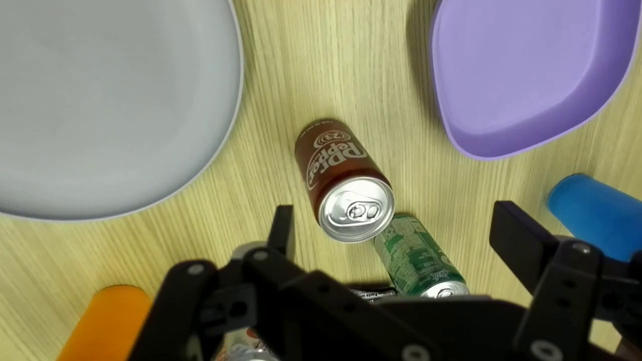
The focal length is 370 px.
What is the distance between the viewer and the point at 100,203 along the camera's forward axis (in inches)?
12.27

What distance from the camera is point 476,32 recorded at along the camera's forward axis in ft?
1.023

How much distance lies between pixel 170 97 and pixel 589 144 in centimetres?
42.3

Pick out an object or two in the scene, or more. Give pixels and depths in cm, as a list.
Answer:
- dark red Dr Pepper can (334, 155): 26.2 cm
- green Sprite can (419, 258): 33.2 cm

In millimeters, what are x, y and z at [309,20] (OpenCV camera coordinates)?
(-11, -123, 282)

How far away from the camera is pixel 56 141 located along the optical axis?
28.8 cm

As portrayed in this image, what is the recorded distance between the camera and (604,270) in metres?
0.111

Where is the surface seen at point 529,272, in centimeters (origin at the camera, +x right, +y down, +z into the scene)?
(7.4, 3.3, 13.2)

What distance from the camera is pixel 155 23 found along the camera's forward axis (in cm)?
26.2

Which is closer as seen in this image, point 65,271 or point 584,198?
point 65,271

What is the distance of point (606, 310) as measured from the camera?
0.376 ft

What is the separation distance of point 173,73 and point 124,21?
4.5cm

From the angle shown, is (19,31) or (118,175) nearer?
(19,31)

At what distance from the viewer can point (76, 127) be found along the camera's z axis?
0.287 meters

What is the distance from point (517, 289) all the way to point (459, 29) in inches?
14.66

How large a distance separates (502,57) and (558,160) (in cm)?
15.0

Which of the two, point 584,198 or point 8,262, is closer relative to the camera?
point 8,262

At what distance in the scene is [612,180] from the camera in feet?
1.420
